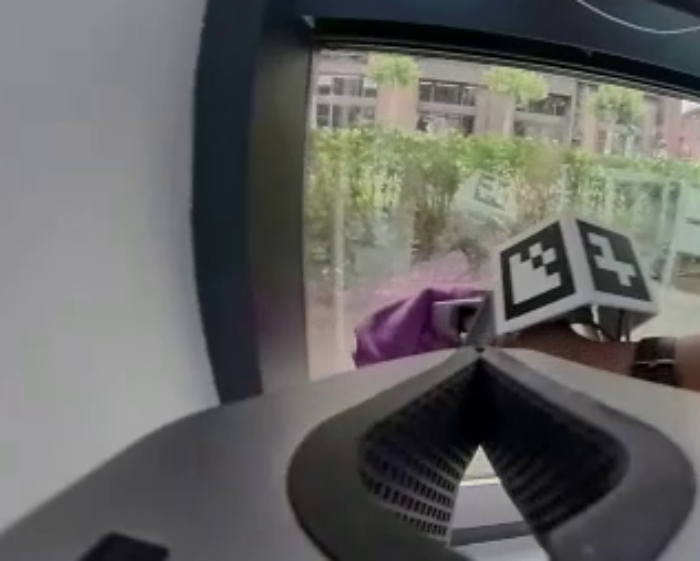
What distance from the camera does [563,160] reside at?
0.30 m

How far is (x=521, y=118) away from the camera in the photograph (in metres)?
0.29

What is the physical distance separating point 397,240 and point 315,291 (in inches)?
4.31

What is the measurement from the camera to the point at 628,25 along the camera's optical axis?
15.2cm

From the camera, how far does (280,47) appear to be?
21.3 centimetres

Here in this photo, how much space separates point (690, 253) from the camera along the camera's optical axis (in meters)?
0.31

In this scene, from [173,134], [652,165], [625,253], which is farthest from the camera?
[652,165]

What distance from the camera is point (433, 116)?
0.31m

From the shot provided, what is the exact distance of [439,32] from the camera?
8.83 inches

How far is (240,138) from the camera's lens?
0.21 metres

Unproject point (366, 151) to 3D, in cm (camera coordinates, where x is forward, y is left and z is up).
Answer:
(33.3, -1.2, 13.0)

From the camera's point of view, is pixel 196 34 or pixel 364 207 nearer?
pixel 196 34

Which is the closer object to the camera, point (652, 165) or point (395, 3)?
point (395, 3)

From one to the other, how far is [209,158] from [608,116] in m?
0.39

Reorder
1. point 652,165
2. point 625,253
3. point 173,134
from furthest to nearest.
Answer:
1. point 652,165
2. point 173,134
3. point 625,253

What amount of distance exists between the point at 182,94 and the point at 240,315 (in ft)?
0.50

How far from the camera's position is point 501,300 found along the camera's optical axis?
19.5cm

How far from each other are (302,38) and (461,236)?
25.4 cm

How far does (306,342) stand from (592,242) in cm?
30.3

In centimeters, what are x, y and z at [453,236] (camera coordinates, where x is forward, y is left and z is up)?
(35.7, -11.1, 4.7)

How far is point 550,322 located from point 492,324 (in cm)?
3.8

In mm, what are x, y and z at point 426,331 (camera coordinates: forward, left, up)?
(324, -70, -50)

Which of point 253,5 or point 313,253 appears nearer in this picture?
point 253,5
